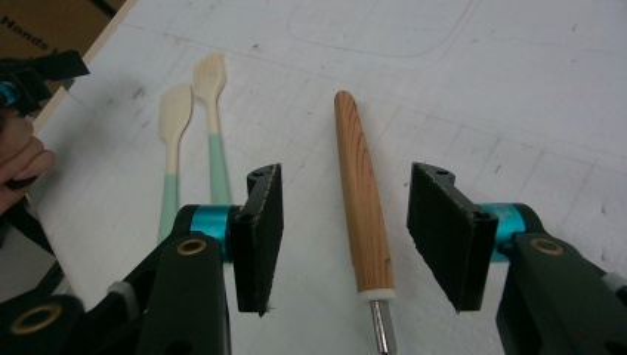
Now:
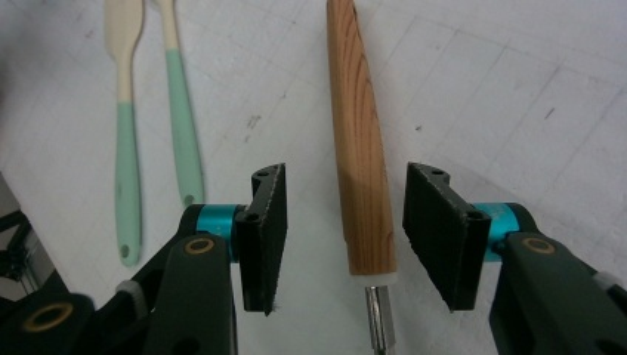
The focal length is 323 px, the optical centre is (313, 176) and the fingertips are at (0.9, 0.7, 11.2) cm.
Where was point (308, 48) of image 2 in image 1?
[320, 130]
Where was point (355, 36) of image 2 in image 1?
[356, 120]
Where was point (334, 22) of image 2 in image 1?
[340, 111]
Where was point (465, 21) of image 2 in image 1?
[433, 109]
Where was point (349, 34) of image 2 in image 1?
[351, 119]
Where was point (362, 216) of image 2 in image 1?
[365, 244]
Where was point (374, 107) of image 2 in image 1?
[371, 169]
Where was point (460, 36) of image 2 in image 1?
[430, 119]
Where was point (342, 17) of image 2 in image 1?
[345, 108]
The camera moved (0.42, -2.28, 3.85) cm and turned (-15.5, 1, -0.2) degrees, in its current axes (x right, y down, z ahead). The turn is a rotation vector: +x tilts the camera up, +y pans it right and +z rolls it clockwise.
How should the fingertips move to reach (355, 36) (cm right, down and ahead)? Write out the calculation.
Same point in image 1: (356, 120)
Lens distortion: small, but there's too little parallax to triangulate reliably
Depth ≈ 13.2 cm
Right of the camera = (x - centre x) * depth / focal length = (355 - 313) * 13.2 / 323 = 1.7 cm
Down from the camera = (y - centre y) * depth / focal length = (36 - 176) * 13.2 / 323 = -5.7 cm
Offset = (right, down, depth) - fingertips = (1.7, -5.7, 13.2) - (0.9, 0.7, 11.2) = (0.8, -6.4, 2.0) cm
If I closed now, would that point be between the fingertips? no
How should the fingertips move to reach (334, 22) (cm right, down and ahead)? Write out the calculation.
Same point in image 1: (340, 111)
Lens distortion: small
Without the rotation = (340, 111) rotated by (15.5, -1, 0.2) degrees = (337, 13)
Parallax in y = 13 - 22 = -9 px, too small to triangulate
Depth ≈ 13.6 cm
Right of the camera = (x - centre x) * depth / focal length = (334 - 313) * 13.6 / 323 = 0.9 cm
Down from the camera = (y - centre y) * depth / focal length = (22 - 176) * 13.6 / 323 = -6.5 cm
Offset = (right, down, depth) - fingertips = (0.9, -6.5, 13.6) - (0.9, 0.7, 11.2) = (0.0, -7.2, 2.4) cm
If I closed now, would that point be between the fingertips? no
